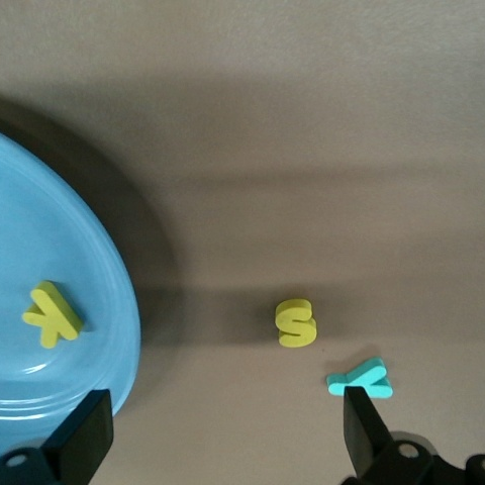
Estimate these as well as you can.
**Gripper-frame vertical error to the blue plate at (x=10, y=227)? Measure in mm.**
up 69 mm

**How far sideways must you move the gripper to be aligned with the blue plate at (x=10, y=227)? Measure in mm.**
left 104 mm

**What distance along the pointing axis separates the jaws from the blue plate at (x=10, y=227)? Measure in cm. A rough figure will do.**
2 cm

